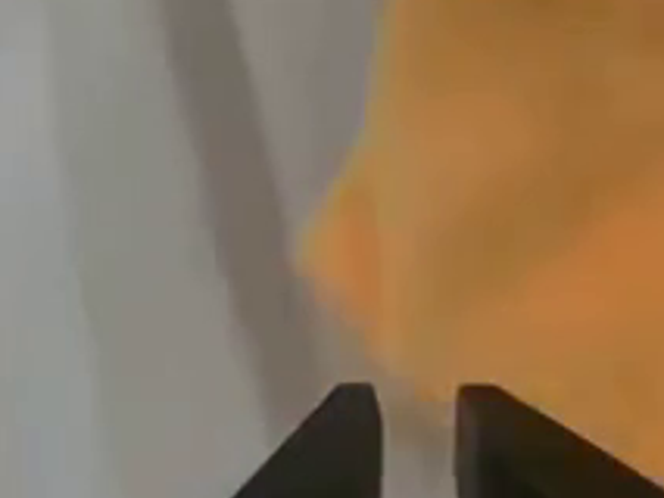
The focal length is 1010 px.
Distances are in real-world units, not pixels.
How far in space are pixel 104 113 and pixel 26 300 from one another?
45mm

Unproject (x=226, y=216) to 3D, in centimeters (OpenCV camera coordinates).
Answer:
(-2.1, -0.7, 20.0)

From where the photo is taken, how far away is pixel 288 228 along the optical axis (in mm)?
196

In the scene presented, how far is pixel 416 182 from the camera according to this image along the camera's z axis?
179mm

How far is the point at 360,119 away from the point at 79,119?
63 mm

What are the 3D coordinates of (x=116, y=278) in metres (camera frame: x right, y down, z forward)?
(-0.043, 0.006, 0.200)

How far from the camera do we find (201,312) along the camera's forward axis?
7.57 inches

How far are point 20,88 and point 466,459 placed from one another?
0.534 feet

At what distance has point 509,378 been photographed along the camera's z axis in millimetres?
167

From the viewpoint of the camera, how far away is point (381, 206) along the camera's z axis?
0.598 feet

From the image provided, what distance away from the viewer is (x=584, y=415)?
163 mm

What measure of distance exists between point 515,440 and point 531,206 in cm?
9.1

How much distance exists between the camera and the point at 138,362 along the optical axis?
0.191 meters

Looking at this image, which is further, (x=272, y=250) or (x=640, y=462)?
(x=272, y=250)

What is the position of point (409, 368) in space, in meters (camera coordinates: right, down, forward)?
(0.013, 0.021, 0.176)

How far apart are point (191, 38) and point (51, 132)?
37 mm

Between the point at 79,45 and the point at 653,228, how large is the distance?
0.133m

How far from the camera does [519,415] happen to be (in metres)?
0.096

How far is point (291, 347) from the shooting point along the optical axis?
0.608ft
